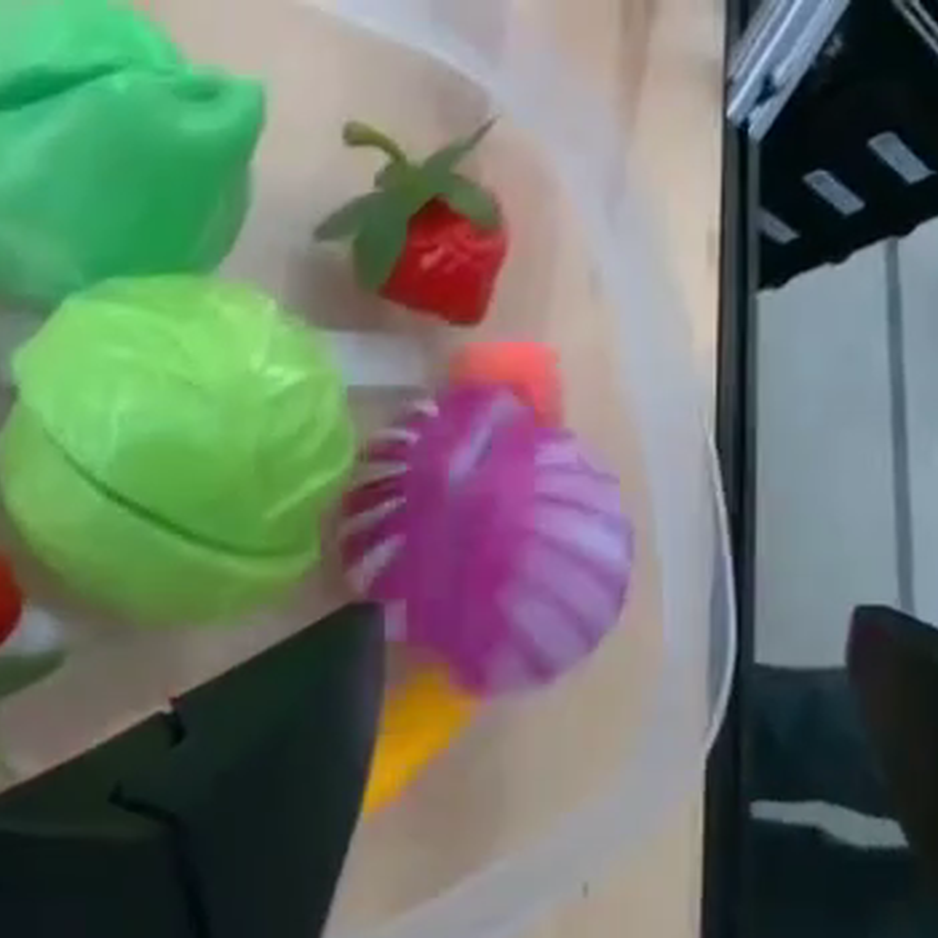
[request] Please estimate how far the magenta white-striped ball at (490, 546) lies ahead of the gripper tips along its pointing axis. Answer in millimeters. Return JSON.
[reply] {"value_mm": 45}
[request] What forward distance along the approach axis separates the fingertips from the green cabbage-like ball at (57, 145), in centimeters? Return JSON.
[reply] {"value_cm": 2.2}
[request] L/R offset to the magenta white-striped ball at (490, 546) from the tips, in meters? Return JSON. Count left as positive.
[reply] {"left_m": 0.019}
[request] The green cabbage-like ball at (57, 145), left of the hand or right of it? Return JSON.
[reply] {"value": "left"}
